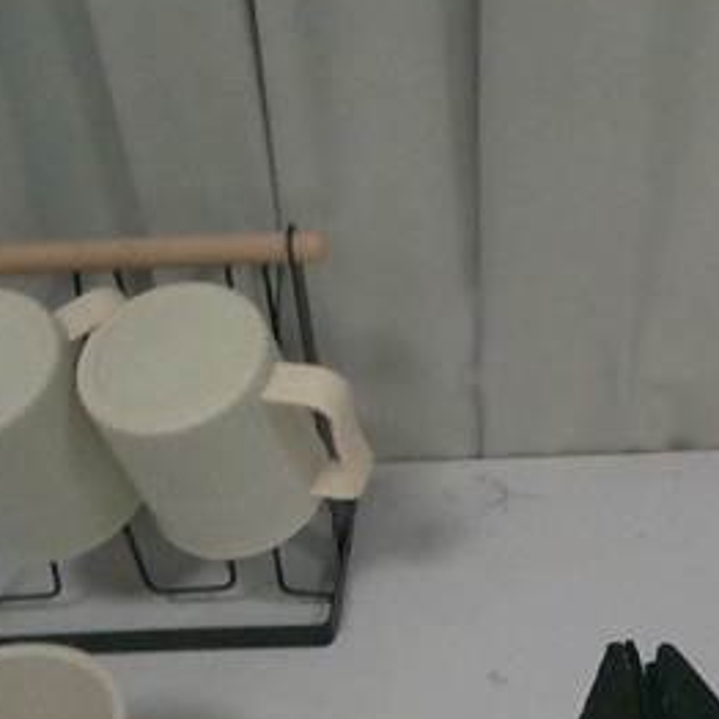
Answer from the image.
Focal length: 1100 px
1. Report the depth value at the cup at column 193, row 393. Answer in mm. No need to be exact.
406 mm
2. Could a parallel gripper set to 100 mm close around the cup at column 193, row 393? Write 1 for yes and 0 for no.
1
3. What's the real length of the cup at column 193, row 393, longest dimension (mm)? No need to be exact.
116 mm
